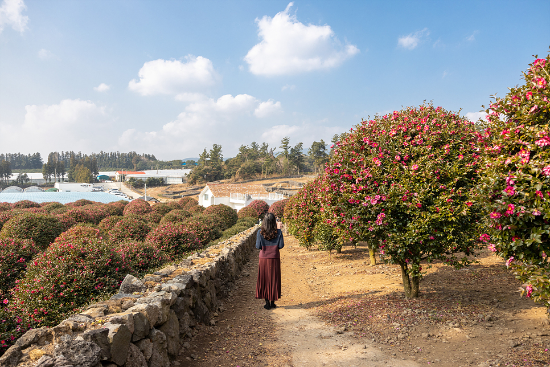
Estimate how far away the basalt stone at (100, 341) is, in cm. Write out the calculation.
Endpoints: (103, 328), (102, 360)
True size ≈ 30.1 cm
Apparent size = √((103 - 102)² + (360 - 328)²) = 32 px
Focal length ≈ 300 px
Distance = focal length × true size / apparent size = 300 × 30.1 / 32 = 282.2 cm
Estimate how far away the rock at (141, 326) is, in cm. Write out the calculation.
Endpoints: (139, 312), (138, 340)
True size ≈ 32.1 cm
Apparent size = √((139 - 138)² + (340 - 312)²) = 28 px
Distance = focal length × true size / apparent size = 300 × 32.1 / 28 = 343.9 cm
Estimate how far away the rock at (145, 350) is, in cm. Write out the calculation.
Endpoints: (134, 341), (148, 360)
True size ≈ 26.2 cm
Apparent size = √((148 - 134)² + (360 - 341)²) = 24 px
Distance = focal length × true size / apparent size = 300 × 26.2 / 24 = 327.5 cm
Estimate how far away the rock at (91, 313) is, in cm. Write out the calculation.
Endpoints: (81, 313), (104, 311)
True size ≈ 27.2 cm
Apparent size = √((104 - 81)² + (313 - 311)²) = 23 px
Distance = focal length × true size / apparent size = 300 × 27.2 / 23 = 354.8 cm
